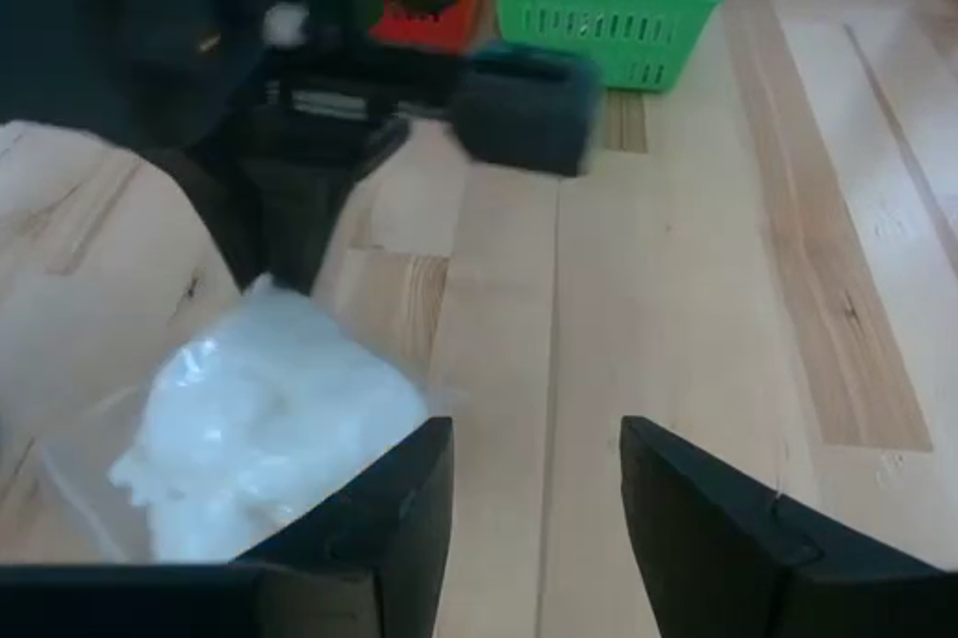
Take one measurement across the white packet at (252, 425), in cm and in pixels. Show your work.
Real size ≈ 7.3 cm
Opposite edges: (146, 516), (353, 341)
Apparent size = √((353 - 146)² + (516 - 341)²) = 271 px
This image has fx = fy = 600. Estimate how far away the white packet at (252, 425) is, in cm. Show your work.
Depth = focal length × real size / apparent size = 600 × 7.3 / 271 = 16.2 cm
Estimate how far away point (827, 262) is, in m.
0.256
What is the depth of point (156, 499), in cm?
16.2
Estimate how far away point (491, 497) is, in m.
0.194
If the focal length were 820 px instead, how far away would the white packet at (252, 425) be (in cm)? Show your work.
Depth = focal length × real size / apparent size = 820 × 7.3 / 271 = 22.1 cm
